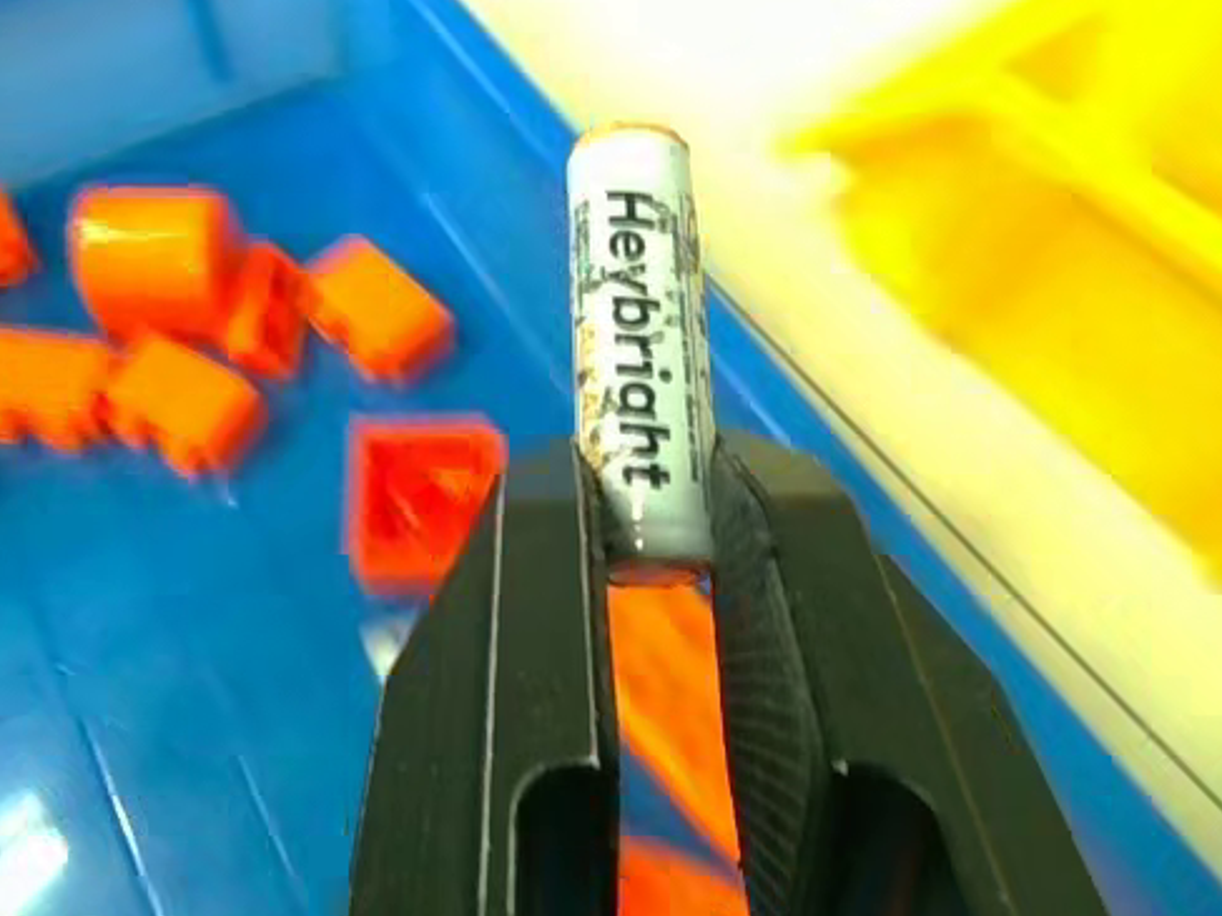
Would you mind estimating how wide the battery near x=636, y=337 is in cm?
1.4
In this picture, how far from the camera is the battery near x=636, y=337 in cm?
10.2
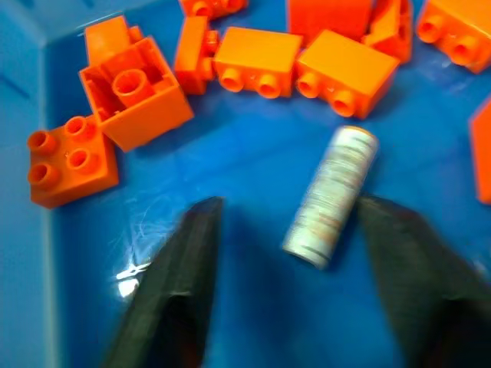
In this picture, how far from the camera is the battery near x=330, y=196 in cm?
9.6
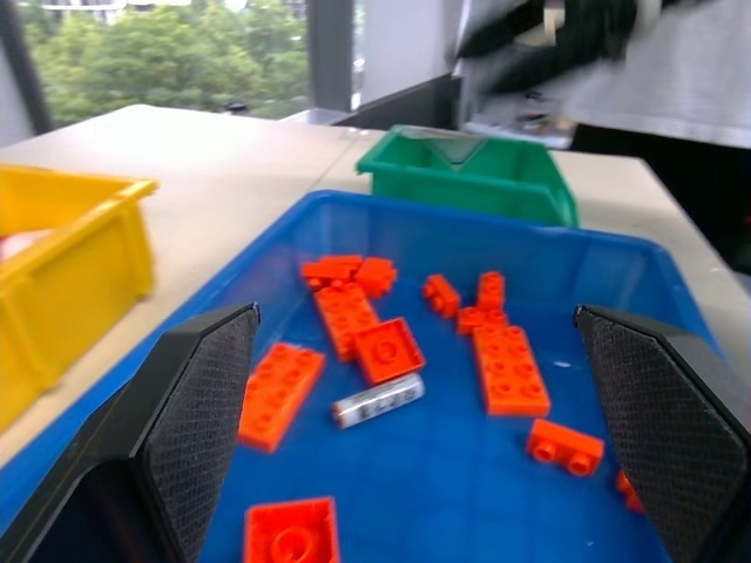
In this picture, how far from the camera is the orange square brick near x=390, y=351 in cm?
25.3
